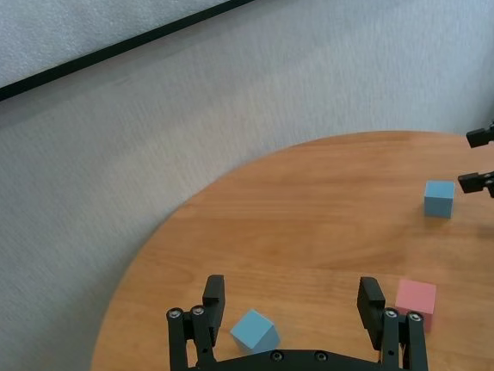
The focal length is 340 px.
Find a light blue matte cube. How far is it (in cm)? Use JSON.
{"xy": [438, 196], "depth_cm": 37.6}
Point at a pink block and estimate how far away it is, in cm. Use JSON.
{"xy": [415, 295], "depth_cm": 28.9}
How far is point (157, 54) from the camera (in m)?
0.450
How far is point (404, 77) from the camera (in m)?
0.894
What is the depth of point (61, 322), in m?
0.472
